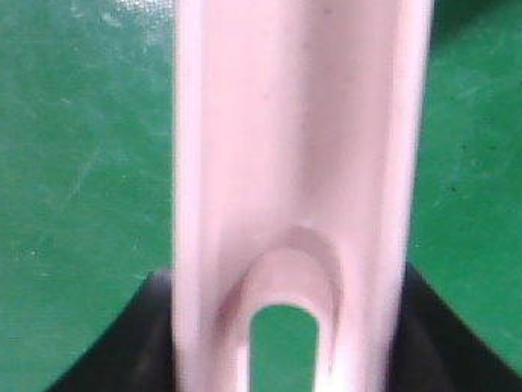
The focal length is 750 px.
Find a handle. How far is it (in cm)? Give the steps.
Position in the image: (300, 103)
Edges: (176, 162), (413, 164)
Size in pixels = √((413 − 176)² + (164 − 162)²) = 237 px
Physical size ≈ 3.3 cm
Distance from the camera = focal length × physical size / size in pixels = 750 × 3.3 / 237 = 10.4 cm
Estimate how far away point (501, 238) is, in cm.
20.9
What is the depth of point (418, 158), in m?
0.195
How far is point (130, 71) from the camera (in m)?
0.191
